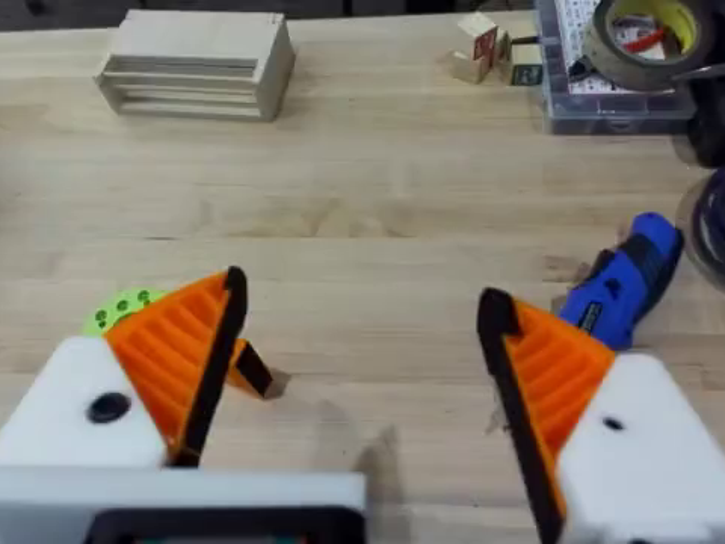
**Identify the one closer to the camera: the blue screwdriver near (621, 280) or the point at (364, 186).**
the blue screwdriver near (621, 280)

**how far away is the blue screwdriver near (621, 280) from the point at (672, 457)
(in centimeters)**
31.1 cm

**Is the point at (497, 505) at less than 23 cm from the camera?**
no

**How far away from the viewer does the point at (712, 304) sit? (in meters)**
0.452 m

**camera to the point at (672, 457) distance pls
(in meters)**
0.142 m

